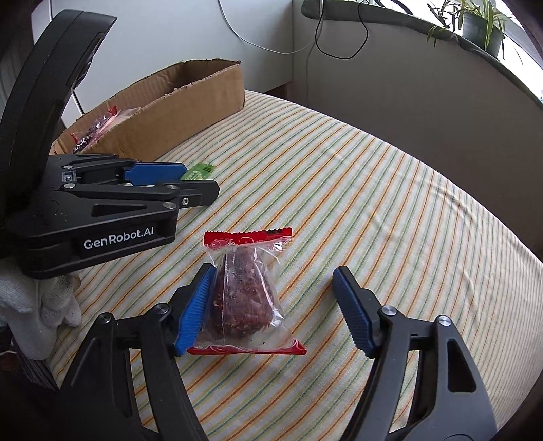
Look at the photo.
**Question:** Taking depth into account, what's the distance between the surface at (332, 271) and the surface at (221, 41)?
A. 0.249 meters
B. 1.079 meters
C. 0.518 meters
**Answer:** C. 0.518 meters

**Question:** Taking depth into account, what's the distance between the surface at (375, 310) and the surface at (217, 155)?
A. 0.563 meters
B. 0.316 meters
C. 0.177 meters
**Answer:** C. 0.177 meters

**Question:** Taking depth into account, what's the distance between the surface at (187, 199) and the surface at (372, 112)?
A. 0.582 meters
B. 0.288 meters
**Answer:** A. 0.582 meters

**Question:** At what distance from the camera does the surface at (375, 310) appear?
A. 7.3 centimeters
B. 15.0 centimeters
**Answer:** A. 7.3 centimeters

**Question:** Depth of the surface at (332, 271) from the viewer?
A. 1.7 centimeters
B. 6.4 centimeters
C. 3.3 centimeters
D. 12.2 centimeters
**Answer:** D. 12.2 centimeters

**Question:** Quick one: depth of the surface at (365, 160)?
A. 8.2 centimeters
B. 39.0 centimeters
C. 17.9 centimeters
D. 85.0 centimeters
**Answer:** C. 17.9 centimeters

